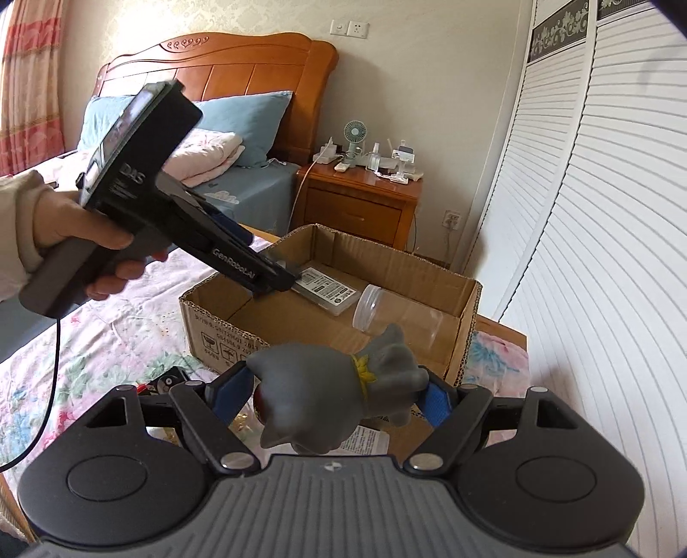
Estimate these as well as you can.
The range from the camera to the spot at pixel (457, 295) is 16.0 in.
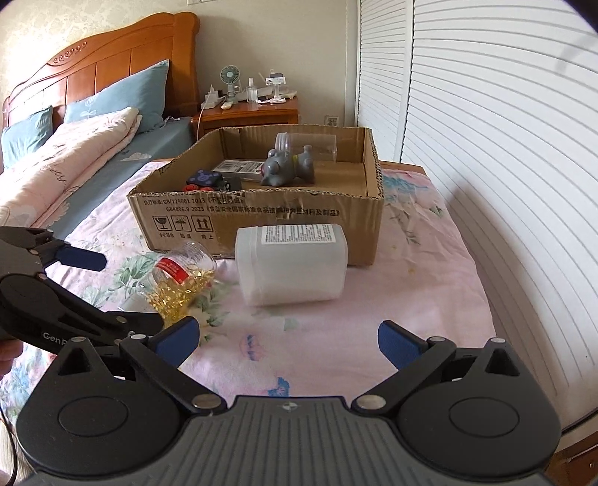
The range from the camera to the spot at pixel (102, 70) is 40.2 in.
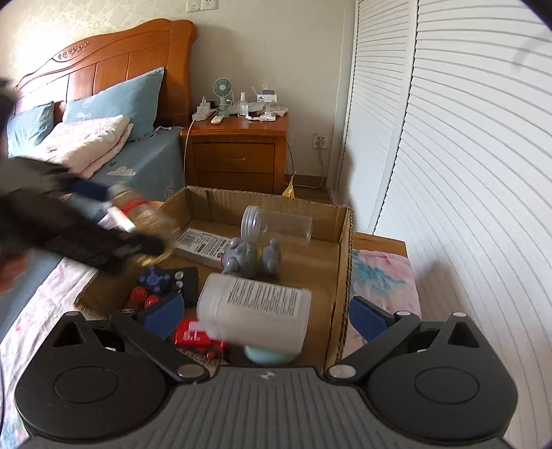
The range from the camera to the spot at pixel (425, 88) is 16.3 in.
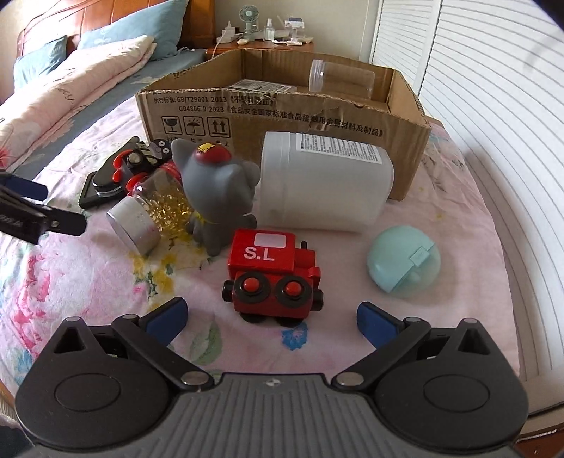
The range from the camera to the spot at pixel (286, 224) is 7.3 in.
